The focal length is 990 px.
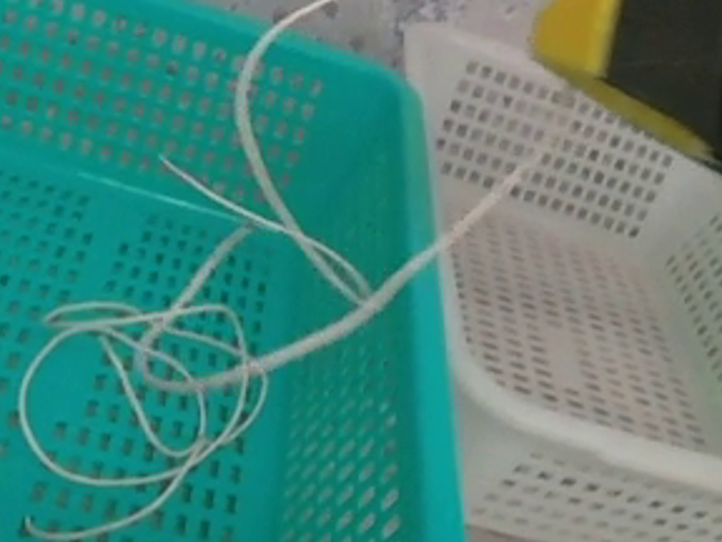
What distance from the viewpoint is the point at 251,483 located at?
41.1 centimetres

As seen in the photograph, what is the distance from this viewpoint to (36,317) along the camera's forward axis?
17.41 inches

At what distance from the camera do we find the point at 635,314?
2.079 ft

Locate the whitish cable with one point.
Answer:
(159, 372)

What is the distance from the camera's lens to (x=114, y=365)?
0.43 meters

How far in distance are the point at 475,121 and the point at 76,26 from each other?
267mm

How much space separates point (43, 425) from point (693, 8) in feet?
0.94

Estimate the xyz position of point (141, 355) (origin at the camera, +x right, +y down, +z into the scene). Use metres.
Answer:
(-0.096, 0.036, 0.441)

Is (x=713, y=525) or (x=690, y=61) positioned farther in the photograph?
(x=713, y=525)

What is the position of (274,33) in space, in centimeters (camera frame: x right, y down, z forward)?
(-4.5, -12.3, 50.6)

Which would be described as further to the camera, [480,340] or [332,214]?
[480,340]

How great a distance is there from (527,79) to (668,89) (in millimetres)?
396

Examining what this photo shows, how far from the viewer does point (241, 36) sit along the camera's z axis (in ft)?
1.65

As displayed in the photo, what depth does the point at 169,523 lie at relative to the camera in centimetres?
38.4

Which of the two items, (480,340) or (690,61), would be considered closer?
(690,61)

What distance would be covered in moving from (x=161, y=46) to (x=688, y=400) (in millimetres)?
361

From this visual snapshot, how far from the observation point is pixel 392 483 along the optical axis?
12.69 inches

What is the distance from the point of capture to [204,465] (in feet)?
1.34
